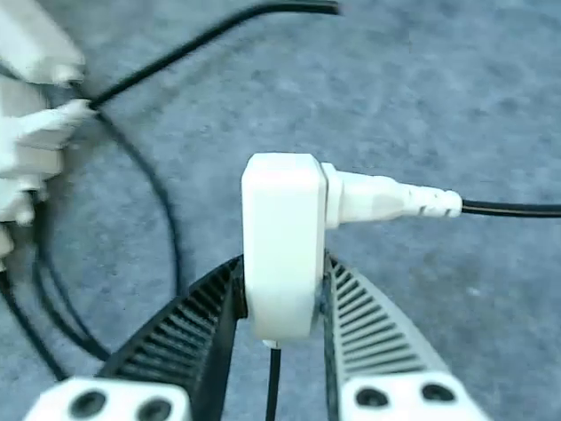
the white plug at (281,219) vs the surface at (175,81), which is further away Answer: the surface at (175,81)
In this image, which is closer: the surface at (289,274) or the surface at (58,308)? Answer: the surface at (289,274)
Tell which is farther away: the surface at (123,42) or the surface at (495,325). Answer: the surface at (123,42)
Could you tell me how far apart the surface at (487,285) and the white plug at (281,219) really are? Answer: 9.3 cm
Find the depth of the surface at (41,289). Answer: 23.0 cm
